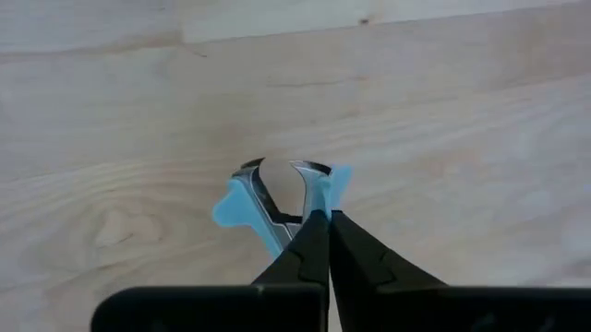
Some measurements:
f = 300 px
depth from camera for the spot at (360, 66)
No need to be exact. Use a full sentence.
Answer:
The camera is separated from the spot at (360, 66) by 16 cm.
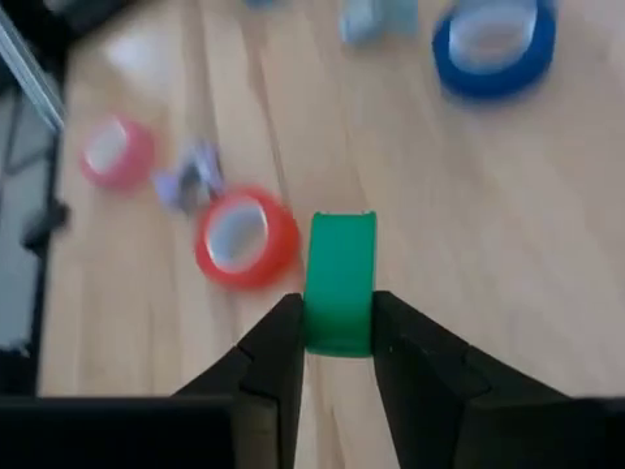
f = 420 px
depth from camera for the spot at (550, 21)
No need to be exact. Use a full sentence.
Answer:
The camera is separated from the spot at (550, 21) by 22 cm.
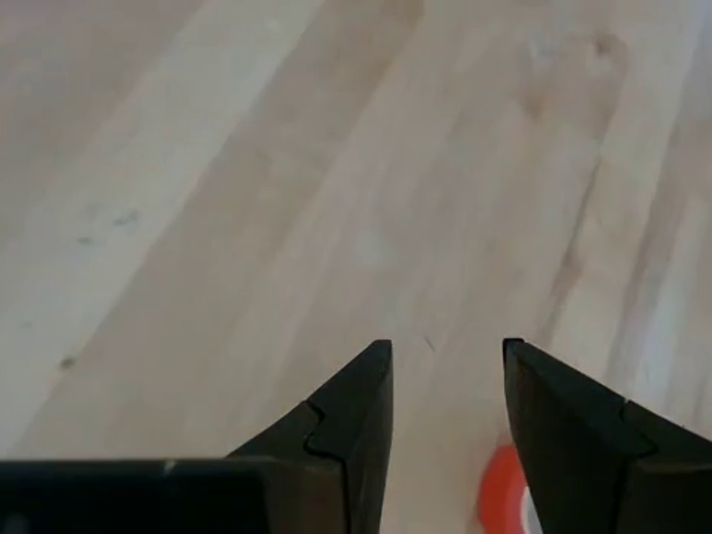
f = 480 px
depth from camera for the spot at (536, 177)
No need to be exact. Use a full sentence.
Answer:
The camera is separated from the spot at (536, 177) by 27 cm.
